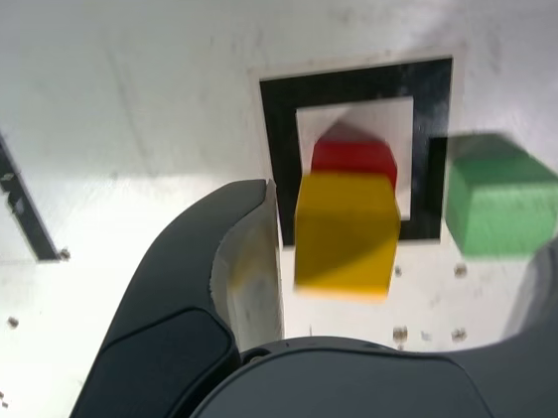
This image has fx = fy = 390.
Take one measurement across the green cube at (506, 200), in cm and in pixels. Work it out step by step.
Real size ≈ 5.2 cm
Opposite edges: (506, 157), (506, 255)
Size in the image = 255 - 157 = 98 px
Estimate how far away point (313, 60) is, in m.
0.198
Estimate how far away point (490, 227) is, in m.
0.185
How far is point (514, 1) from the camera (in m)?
0.174
